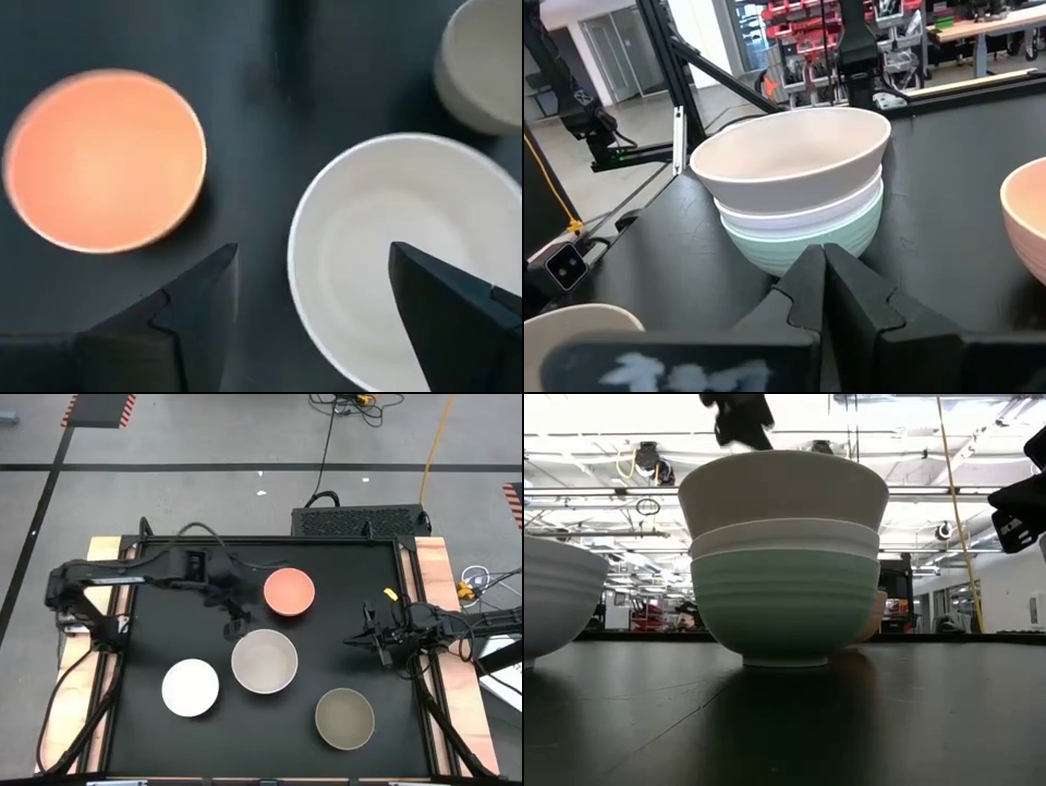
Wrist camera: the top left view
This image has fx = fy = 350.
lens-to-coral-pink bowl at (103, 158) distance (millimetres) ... 346
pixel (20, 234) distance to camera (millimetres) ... 349
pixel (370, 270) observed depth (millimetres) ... 305
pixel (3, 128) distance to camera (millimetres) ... 378
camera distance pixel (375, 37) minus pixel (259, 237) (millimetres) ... 73
